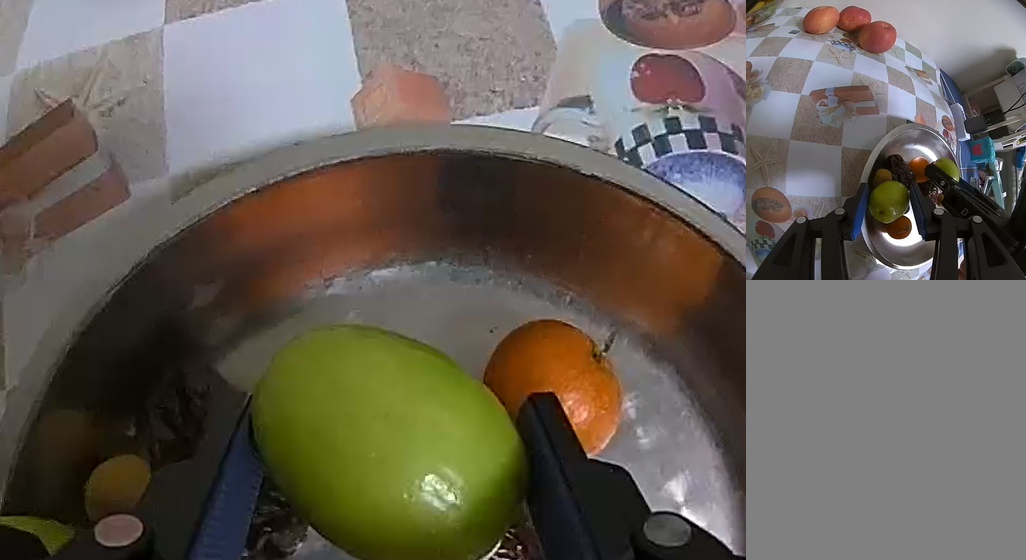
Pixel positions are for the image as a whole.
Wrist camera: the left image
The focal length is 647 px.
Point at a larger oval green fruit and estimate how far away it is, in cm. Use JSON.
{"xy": [388, 447], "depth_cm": 9.6}
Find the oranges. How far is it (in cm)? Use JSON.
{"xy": [554, 369], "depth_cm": 14.3}
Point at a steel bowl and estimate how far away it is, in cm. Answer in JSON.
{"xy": [724, 313], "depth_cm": 15.6}
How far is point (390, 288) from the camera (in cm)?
18.4
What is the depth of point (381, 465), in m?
0.095
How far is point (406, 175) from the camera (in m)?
0.172
